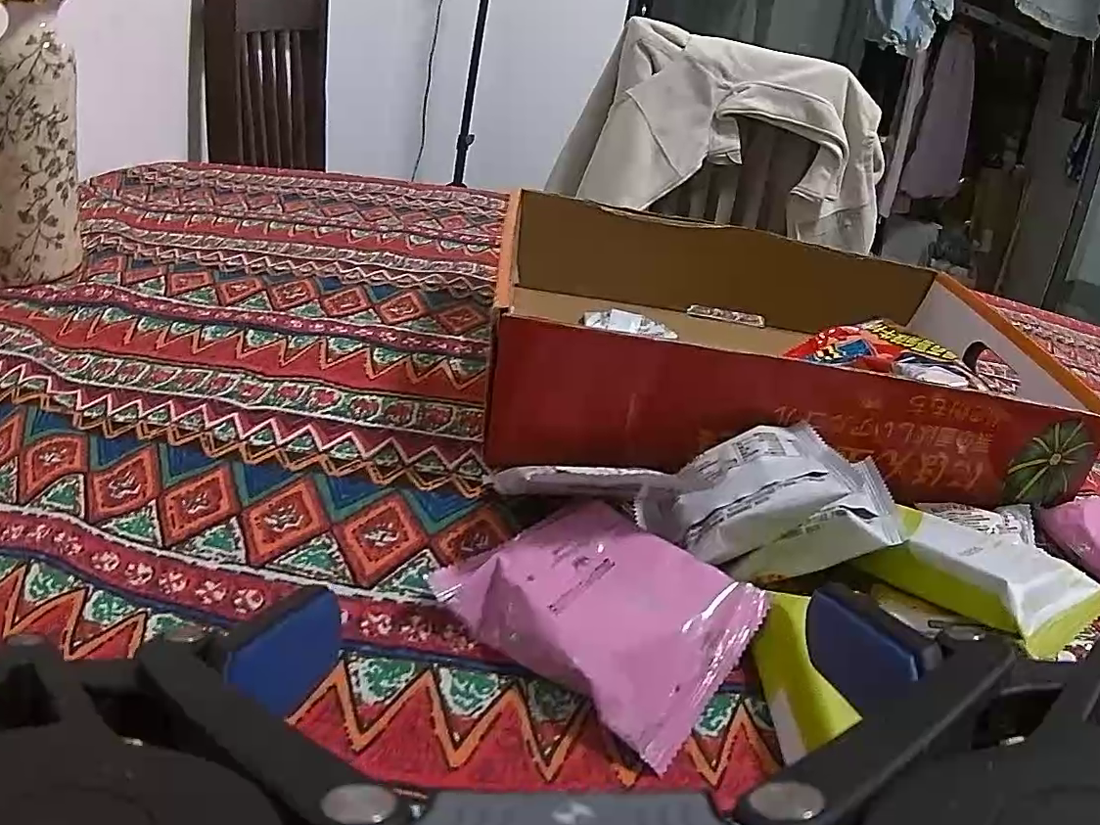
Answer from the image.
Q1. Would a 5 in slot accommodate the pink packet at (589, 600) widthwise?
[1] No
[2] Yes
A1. [2]

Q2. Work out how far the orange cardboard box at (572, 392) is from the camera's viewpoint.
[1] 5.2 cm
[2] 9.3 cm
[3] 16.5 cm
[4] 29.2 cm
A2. [4]

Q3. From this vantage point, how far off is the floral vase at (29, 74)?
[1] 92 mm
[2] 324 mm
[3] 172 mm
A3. [2]

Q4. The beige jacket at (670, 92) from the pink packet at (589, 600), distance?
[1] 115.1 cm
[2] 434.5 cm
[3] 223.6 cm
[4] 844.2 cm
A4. [1]

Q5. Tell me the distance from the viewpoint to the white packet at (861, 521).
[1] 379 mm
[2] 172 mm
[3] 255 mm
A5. [3]

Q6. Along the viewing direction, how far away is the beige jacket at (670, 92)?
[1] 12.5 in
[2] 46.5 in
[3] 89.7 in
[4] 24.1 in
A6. [2]

